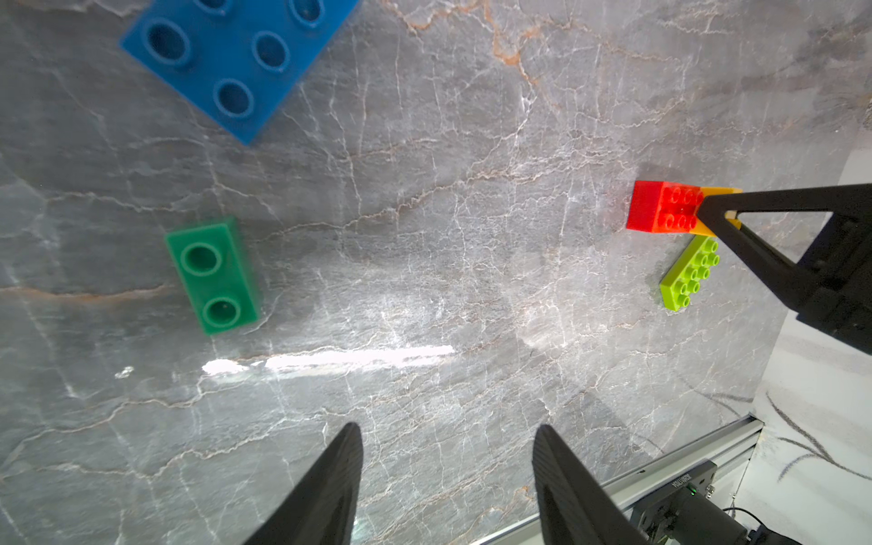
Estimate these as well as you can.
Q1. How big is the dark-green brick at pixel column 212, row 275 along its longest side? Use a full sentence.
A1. At its longest, the dark-green brick at pixel column 212, row 275 measures roughly 1.2 inches.

